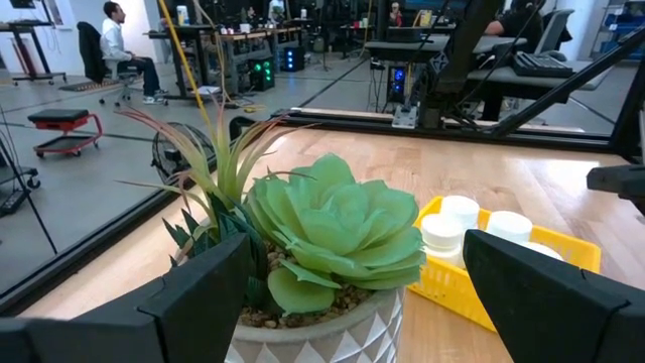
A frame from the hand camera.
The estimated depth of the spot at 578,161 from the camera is 648mm.
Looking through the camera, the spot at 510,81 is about 1181mm away.
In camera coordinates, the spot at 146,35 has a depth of 4245mm.
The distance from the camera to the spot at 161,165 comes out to 1927mm.
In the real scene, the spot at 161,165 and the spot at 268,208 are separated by 2006mm, point to point.
